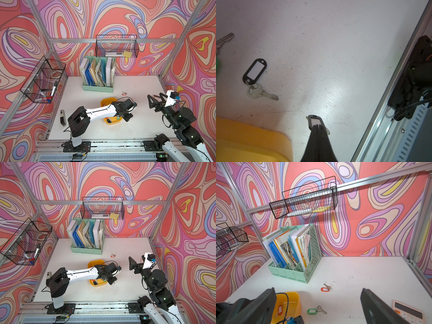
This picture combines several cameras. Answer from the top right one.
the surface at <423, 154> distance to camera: 250mm
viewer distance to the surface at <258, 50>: 152mm
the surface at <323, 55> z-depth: 185mm
